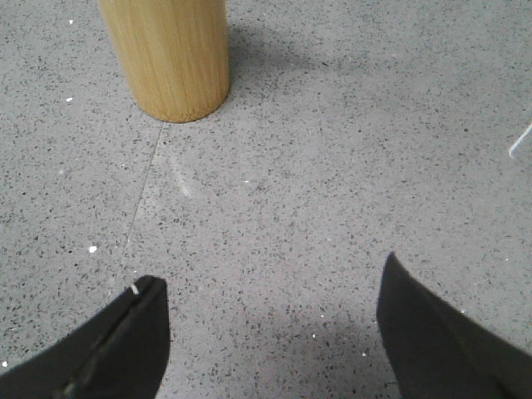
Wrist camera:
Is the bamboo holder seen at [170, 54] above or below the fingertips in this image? Above.
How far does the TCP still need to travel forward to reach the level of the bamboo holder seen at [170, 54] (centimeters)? 17.7 centimeters.
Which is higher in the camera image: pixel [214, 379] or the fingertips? The fingertips.
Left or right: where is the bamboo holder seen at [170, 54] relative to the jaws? Left.
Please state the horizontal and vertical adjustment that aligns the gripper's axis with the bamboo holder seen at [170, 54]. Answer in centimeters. 6.3 centimeters to the left, 6.0 centimeters up.
